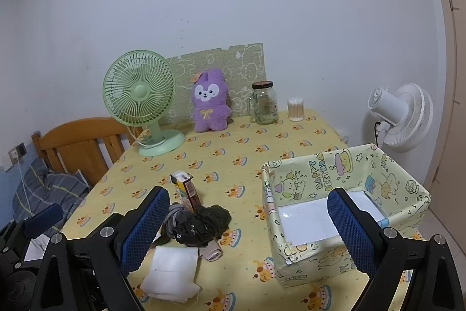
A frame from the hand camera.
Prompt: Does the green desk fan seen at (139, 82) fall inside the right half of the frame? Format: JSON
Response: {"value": "no"}

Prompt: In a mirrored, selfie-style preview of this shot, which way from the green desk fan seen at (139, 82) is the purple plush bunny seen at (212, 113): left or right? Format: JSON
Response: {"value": "left"}

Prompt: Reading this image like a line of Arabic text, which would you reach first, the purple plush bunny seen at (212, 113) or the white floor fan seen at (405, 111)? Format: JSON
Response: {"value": "the white floor fan"}

